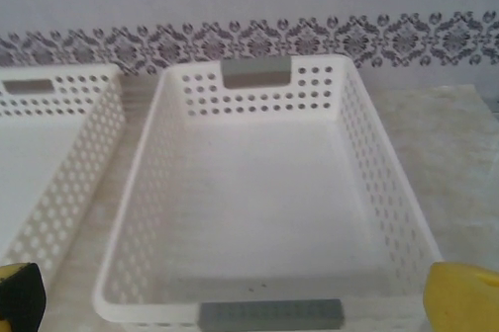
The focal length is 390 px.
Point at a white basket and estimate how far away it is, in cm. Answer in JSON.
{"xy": [267, 193], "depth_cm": 38.9}
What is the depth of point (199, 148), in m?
0.45
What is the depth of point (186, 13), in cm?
48.0
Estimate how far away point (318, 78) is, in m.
0.44
